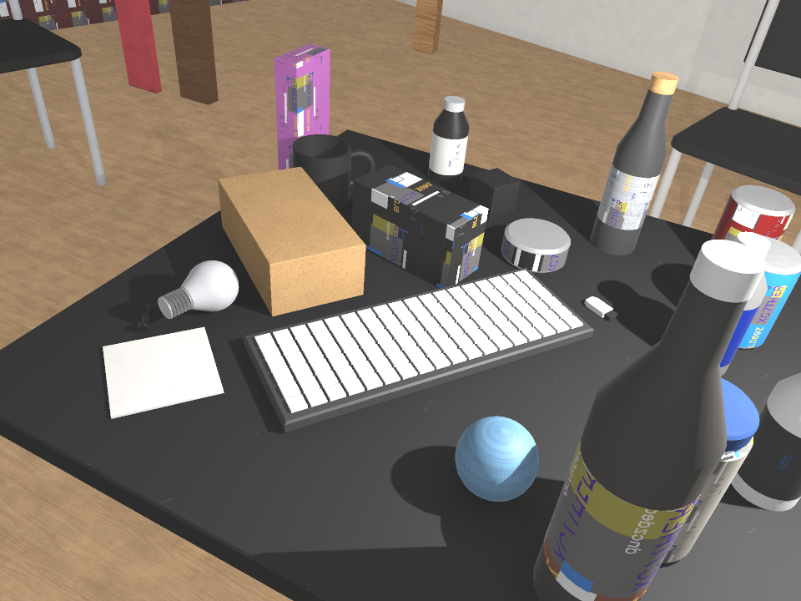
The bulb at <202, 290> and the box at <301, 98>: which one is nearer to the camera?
The bulb
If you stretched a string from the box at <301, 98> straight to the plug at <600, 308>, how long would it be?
49.6 cm
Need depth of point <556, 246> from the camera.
82.6 cm
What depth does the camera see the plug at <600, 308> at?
77.3 cm
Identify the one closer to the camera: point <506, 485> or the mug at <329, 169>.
Point <506, 485>
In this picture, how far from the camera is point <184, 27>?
276.7 cm
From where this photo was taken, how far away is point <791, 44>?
188.4 cm
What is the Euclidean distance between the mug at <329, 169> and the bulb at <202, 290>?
27.8 cm
